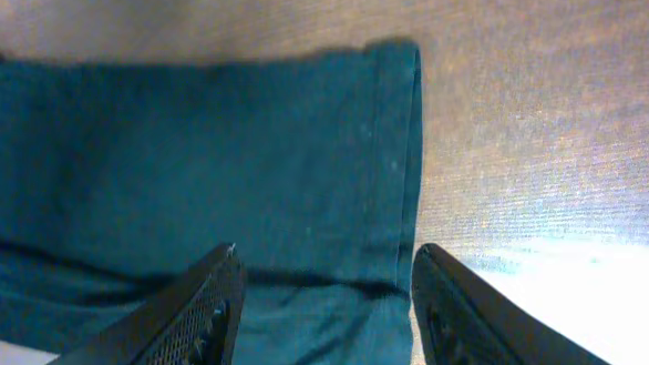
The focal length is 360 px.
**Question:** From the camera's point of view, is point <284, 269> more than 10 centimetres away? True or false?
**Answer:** true

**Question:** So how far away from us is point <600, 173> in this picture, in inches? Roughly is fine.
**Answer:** 9 inches

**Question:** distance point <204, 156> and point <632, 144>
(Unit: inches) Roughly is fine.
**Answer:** 11 inches

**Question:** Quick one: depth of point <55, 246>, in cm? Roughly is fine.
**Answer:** 32 centimetres

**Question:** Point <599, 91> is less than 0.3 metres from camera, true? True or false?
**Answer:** true

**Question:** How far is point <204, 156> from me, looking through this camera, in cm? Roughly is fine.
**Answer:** 28 centimetres

